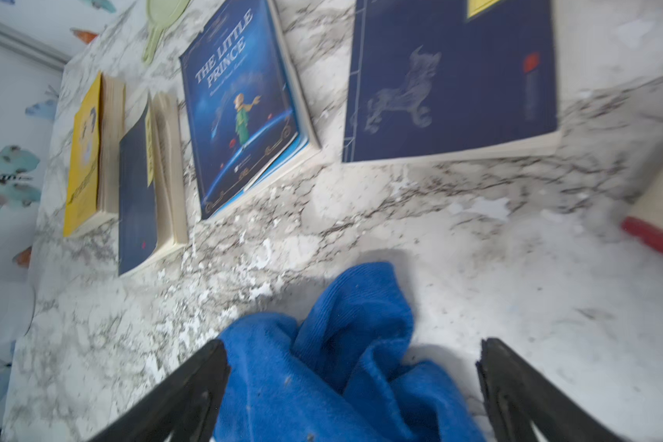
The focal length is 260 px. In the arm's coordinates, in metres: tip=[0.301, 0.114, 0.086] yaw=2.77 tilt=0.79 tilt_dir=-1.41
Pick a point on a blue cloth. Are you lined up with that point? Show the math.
Blue cloth: at (320, 382)
Spot straight below the gripper: (402, 320)
Error right in the image ≈ -0.037 m
Error up in the image ≈ -0.028 m
Image right, in the arm's axes = (cos(yaw), sin(yaw)) = (cos(2.77), sin(2.77)) = (-0.932, 0.363)
Image up, in the arm's axes = (-sin(yaw), cos(yaw)) = (-0.363, -0.932)
Move = error right × image right + error up × image up = -0.037 × (-0.932, 0.363) + (-0.028) × (-0.363, -0.932) = (0.045, 0.013) m
Target = tip + move = (0.301, 0.114) + (0.045, 0.013) = (0.346, 0.127) m
Distance to move = √(0.045² + 0.013²) = 0.047 m
Lined up (within 0.02 m)? 0.047 ≥ 0.02, so no
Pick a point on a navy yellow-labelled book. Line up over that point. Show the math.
Navy yellow-labelled book: at (151, 184)
Spot straight below the gripper: (402, 320)
Error right in the image ≈ -0.284 m
Error up in the image ≈ 0.112 m
Image right, in the arm's axes = (cos(yaw), sin(yaw)) = (cos(2.77), sin(2.77)) = (-0.932, 0.363)
Image up, in the arm's axes = (-sin(yaw), cos(yaw)) = (-0.363, -0.932)
Move = error right × image right + error up × image up = -0.284 × (-0.932, 0.363) + 0.112 × (-0.363, -0.932) = (0.224, -0.207) m
Target = tip + move = (0.301, 0.114) + (0.224, -0.207) = (0.525, -0.093) m
Distance to move = √(0.224² + (-0.207)²) = 0.305 m
Already lined up (within 0.02 m)? 0.305 ≥ 0.02, so no
